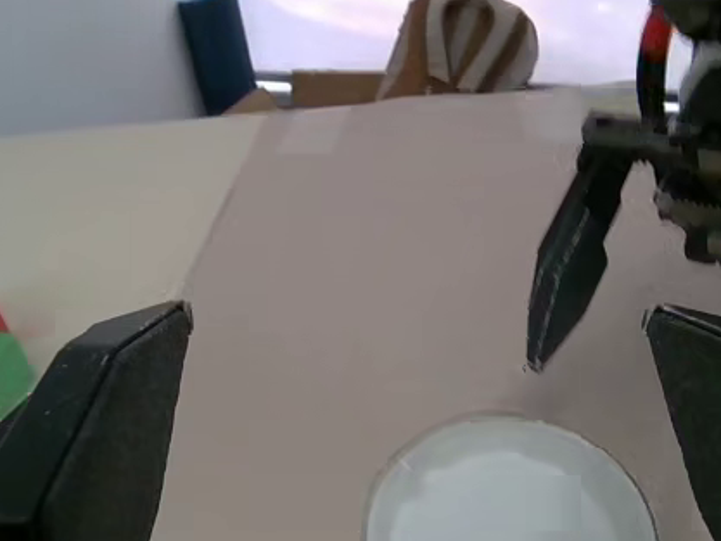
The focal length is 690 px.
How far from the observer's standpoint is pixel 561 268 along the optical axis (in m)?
0.21

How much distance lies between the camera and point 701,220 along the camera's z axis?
19.7 cm

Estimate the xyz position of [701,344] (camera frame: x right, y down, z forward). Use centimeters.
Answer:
(4.4, 1.0, 8.9)

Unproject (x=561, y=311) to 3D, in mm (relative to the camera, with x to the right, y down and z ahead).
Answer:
(62, 13, 215)

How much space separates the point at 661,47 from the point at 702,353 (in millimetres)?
142

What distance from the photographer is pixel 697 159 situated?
18.2 cm

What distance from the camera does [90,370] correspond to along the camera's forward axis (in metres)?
0.07

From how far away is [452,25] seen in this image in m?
1.29

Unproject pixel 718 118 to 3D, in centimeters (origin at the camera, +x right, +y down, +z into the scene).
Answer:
(9.1, -3.9, 17.5)

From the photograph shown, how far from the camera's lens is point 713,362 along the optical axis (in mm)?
86

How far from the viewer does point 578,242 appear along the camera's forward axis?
0.22 meters

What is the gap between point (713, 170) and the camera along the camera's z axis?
181 mm

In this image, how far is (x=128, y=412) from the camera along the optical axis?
0.07 meters

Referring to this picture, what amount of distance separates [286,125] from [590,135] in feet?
1.79
